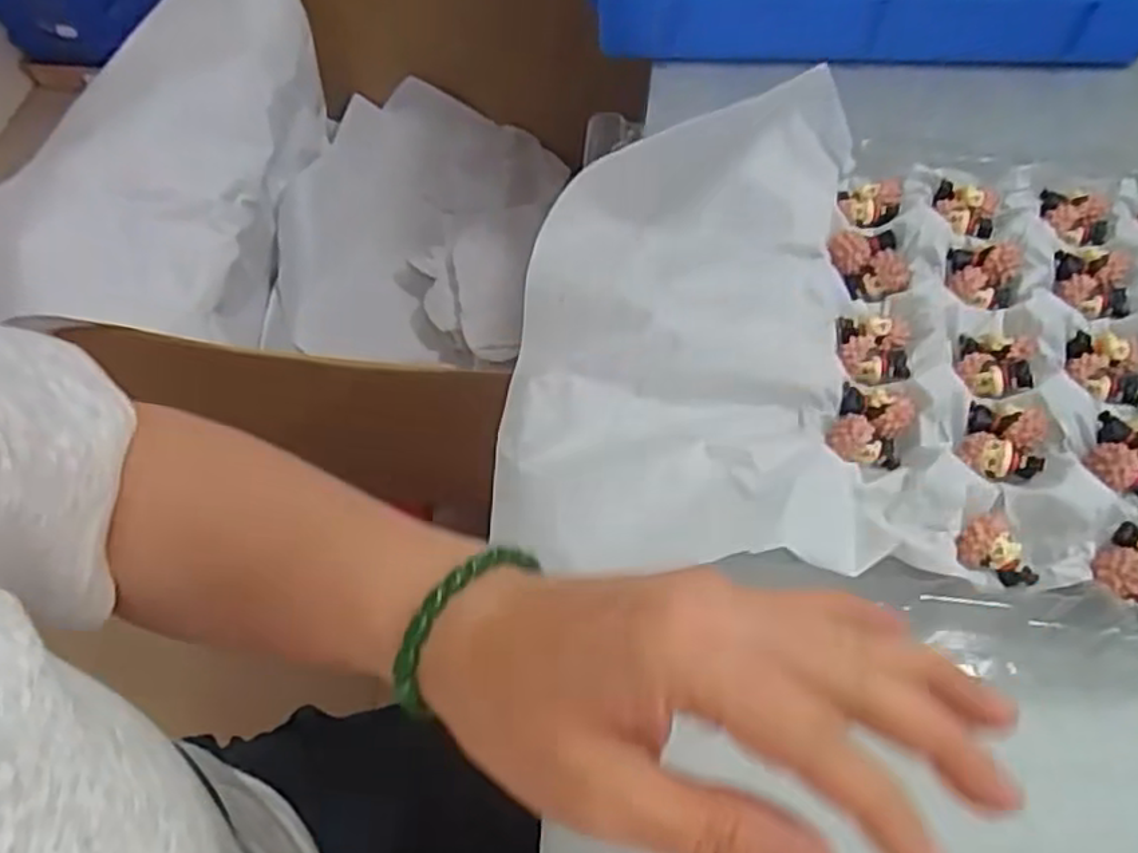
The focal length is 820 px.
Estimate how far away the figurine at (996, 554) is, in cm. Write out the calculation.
Edges: (974, 516), (1012, 588)
Real span ≈ 3.2 cm
Span in pixels = √((1012 - 974)² + (588 - 516)²) = 81 px
Depth = focal length · real span / span in pixels = 820 · 3.2 / 81 = 32.4 cm
